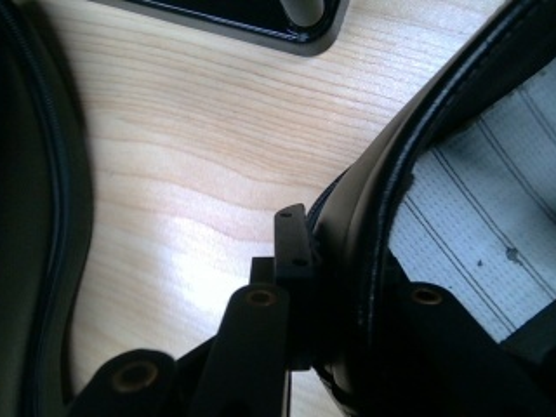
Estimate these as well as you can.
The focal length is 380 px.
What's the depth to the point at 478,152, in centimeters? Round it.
Around 13 centimeters.
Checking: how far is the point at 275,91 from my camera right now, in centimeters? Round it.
Around 16 centimeters.
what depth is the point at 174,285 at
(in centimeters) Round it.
Around 18 centimeters.
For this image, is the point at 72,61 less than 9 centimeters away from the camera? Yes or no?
No.
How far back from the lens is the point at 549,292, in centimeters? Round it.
Around 12 centimeters.
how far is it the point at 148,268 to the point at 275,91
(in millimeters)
Around 101 millimeters.
